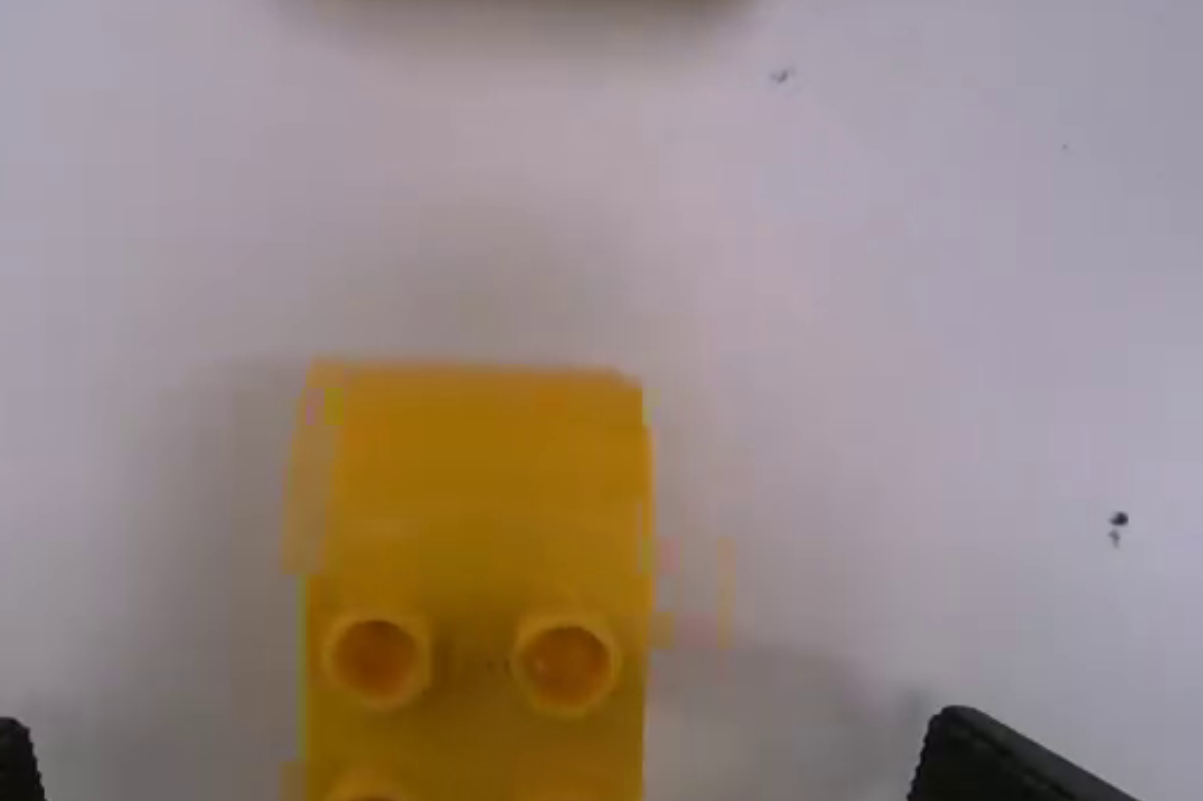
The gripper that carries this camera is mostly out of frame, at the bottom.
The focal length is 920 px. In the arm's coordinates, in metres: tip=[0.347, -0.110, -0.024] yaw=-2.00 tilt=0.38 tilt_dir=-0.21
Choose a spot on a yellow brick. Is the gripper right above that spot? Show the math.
Yellow brick: at (477, 493)
Where the gripper would land: (480, 764)
Error right in the picture ≈ 0.001 m
Error up in the picture ≈ 0.030 m
Picture right, in the arm's axes = (cos(yaw), sin(yaw)) = (cos(-2.00), sin(-2.00)) = (-0.416, -0.909)
Picture up, in the arm's axes = (-sin(yaw), cos(yaw)) = (0.909, -0.416)
Move = error right × picture right + error up × picture up = 0.001 × (-0.416, -0.909) + 0.030 × (0.909, -0.416) = (0.027, -0.013) m
New position = tip + move = (0.347, -0.110) + (0.027, -0.013) = (0.374, -0.123) m
Distance to move = √(0.027² + (-0.013)²) = 0.030 m
Lined up (within 0.02 m)? 0.030 ≥ 0.02, so no
